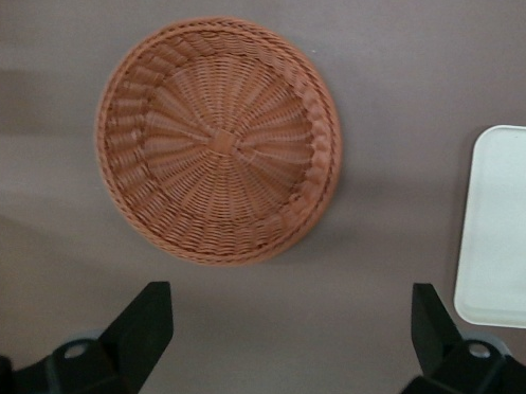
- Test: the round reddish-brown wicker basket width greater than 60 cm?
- No
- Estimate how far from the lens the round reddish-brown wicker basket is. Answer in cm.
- 51.7 cm
